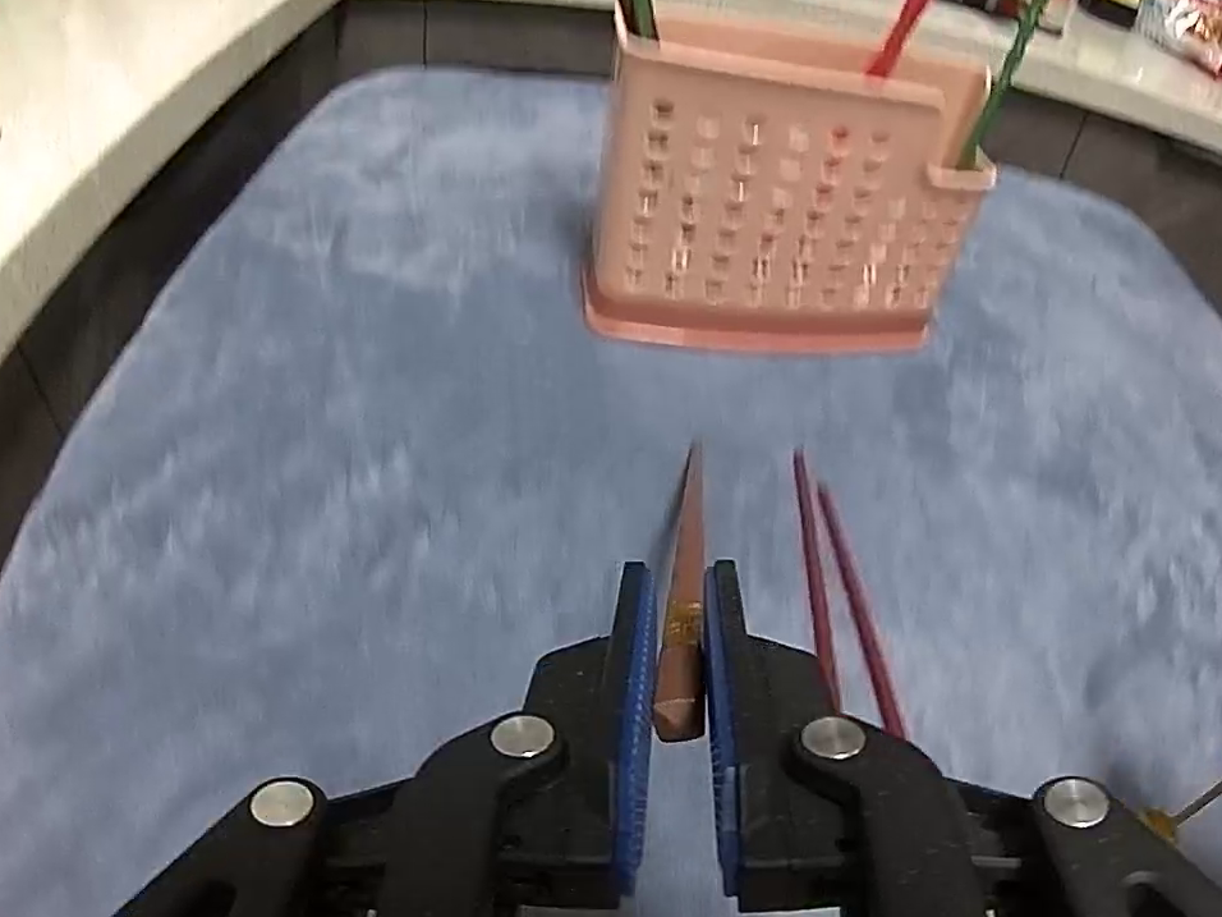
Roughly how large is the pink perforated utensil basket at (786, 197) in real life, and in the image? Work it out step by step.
Physical span ≈ 15.9 cm
Edges: (773, 351), (815, 30)
Span in the image = sqrt((815 - 773)^2 + (351 - 30)^2) = 324 px
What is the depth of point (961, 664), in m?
0.280
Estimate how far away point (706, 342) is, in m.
0.382
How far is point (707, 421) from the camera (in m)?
0.349
